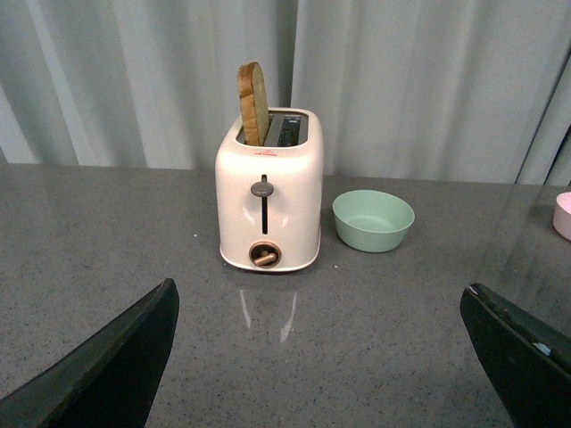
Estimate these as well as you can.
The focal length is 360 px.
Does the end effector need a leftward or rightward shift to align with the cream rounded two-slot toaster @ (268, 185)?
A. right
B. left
B
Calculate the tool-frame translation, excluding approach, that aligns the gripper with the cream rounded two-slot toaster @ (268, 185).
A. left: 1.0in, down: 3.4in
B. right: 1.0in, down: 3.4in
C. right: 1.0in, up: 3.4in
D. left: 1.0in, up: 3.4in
A
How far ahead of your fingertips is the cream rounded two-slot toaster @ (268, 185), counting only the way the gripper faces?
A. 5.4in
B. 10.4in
B
